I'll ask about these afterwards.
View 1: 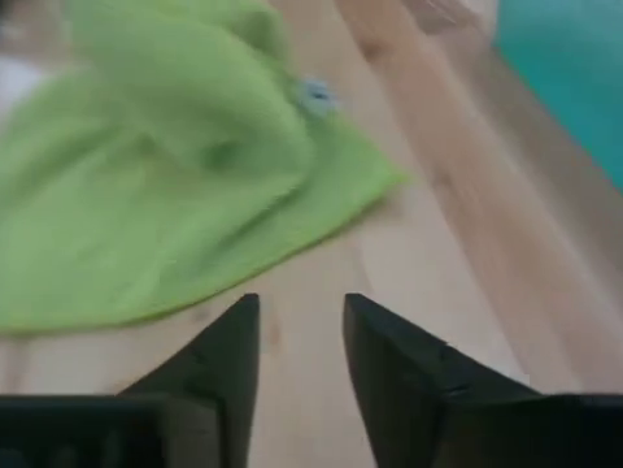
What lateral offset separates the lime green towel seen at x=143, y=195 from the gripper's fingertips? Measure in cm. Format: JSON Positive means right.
{"right_cm": -8.0}
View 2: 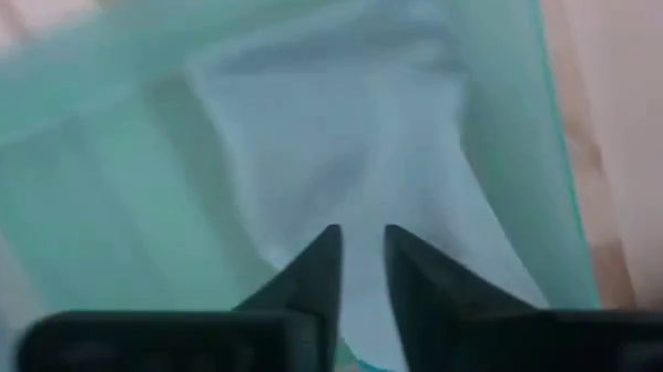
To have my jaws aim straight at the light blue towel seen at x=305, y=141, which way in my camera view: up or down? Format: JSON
{"result": "up"}
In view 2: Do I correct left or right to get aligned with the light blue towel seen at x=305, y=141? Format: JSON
{"result": "left"}
